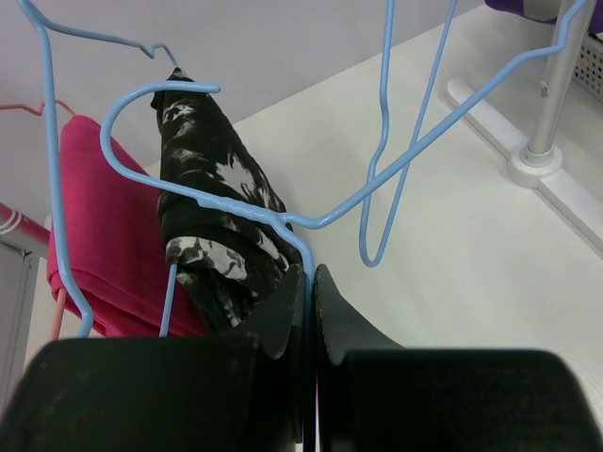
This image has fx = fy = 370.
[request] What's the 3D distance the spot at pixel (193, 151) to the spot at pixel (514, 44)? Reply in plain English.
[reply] It comes to 0.576 m.
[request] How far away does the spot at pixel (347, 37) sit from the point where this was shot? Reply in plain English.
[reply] It's about 0.635 m away.
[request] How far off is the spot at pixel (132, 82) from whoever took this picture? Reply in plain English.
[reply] That's 0.583 m.
